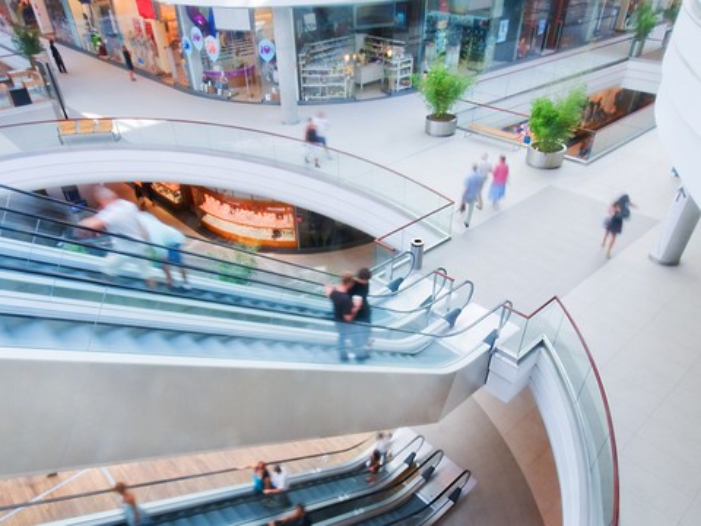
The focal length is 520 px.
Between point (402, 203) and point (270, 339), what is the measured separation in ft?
18.7

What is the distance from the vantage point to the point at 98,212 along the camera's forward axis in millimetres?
5428

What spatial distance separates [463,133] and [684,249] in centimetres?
642

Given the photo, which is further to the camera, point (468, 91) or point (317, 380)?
point (468, 91)

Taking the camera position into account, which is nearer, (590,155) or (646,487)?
(646,487)

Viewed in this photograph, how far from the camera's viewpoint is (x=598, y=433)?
215 inches

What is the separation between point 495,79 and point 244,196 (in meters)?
8.64

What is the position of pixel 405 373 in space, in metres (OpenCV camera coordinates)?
(0.66, 1.33, 6.32)

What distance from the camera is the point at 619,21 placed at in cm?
2372

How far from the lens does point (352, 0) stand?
13.3 m

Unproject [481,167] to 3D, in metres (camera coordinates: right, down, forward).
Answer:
(2.40, -1.77, 9.70)

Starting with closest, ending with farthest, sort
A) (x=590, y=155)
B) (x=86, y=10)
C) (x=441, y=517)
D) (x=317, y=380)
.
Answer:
1. (x=317, y=380)
2. (x=441, y=517)
3. (x=590, y=155)
4. (x=86, y=10)

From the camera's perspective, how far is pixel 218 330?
4914mm

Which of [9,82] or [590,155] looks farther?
[9,82]

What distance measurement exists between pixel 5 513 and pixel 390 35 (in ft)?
49.5

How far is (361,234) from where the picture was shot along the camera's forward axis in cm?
1606

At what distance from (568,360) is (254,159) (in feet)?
26.9

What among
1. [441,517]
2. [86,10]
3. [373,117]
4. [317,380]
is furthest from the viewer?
[86,10]

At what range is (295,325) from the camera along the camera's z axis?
559 cm

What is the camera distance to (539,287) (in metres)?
8.34

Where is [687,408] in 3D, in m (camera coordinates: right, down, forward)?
(4.00, 1.73, 6.31)

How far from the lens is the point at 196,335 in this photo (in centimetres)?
476

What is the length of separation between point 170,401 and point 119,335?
682 millimetres
